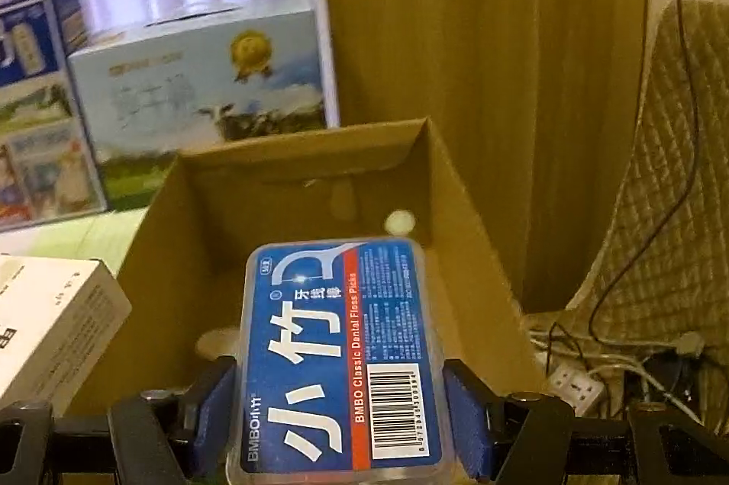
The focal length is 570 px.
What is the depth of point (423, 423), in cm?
12.0
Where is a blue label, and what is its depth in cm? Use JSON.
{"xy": [338, 393], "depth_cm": 12.7}
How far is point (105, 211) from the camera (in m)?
0.661
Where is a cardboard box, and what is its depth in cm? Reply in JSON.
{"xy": [202, 79], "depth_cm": 58.9}
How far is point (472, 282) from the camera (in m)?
0.361
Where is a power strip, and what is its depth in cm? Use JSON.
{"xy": [575, 382], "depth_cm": 72.6}
